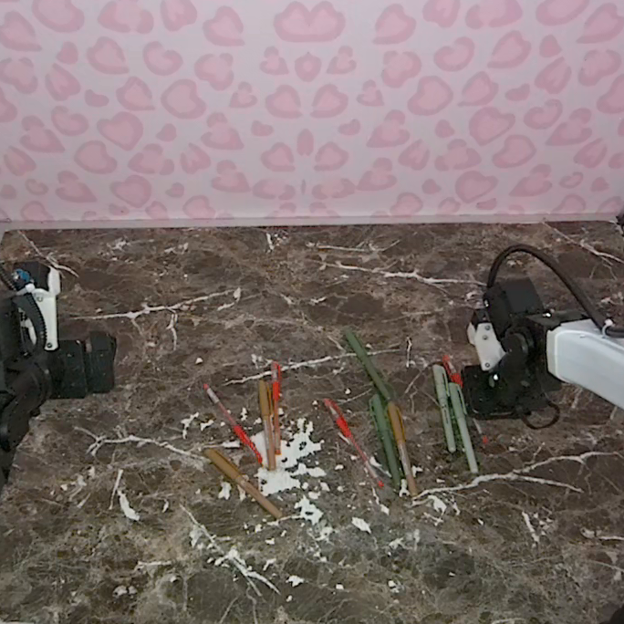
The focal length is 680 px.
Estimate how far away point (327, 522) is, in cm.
88.9
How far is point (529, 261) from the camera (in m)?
1.180
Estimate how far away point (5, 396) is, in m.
0.572
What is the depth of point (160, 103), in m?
1.082
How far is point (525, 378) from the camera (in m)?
0.797
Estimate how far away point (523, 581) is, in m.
0.839
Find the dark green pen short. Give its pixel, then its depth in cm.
(379, 414), 97.4 cm
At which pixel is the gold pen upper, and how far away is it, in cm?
(265, 391), 100.4 cm
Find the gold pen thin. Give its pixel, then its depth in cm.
(395, 410), 98.6 cm
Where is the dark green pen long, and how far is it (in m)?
(348, 331), 1.070 m
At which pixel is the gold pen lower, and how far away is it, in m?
(226, 466), 0.932 m
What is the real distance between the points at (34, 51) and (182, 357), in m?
0.506
